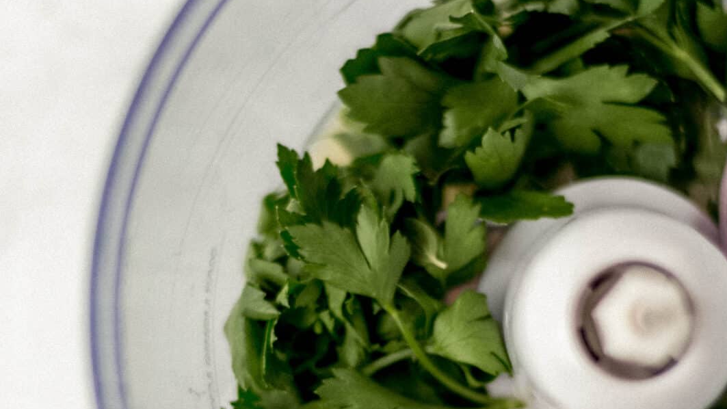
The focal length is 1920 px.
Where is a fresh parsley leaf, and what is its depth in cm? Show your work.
Position in the image: (596, 109)
Endpoints: (527, 98), (665, 120)
Apparent size = √((665 − 527)² + (120 − 98)²) = 140 px
Actual size ≈ 2.8 cm
Depth = focal length × actual size / apparent size = 1920 × 2.8 / 140 = 38.4 cm
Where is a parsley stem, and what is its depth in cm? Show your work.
Position in the image: (432, 362)
Endpoints: (384, 309), (486, 404)
Apparent size = √((486 − 384)² + (404 − 309)²) = 139 px
Actual size ≈ 2.8 cm
Depth = focal length × actual size / apparent size = 1920 × 2.8 / 139 = 38.7 cm
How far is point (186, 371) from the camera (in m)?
0.399
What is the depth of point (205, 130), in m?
0.396
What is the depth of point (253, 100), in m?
0.404
